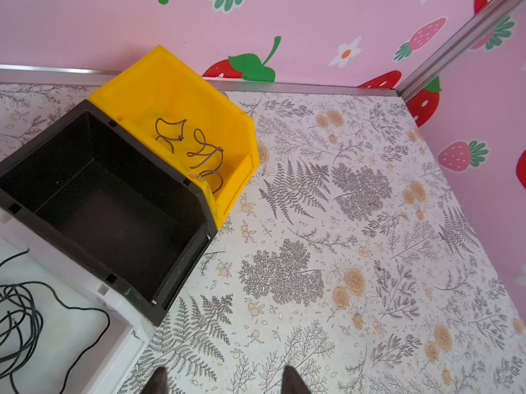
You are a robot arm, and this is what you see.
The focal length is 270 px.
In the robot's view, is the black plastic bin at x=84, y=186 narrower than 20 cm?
yes
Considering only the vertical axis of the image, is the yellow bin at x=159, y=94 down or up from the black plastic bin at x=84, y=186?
up
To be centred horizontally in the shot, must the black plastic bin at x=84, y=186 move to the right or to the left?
right
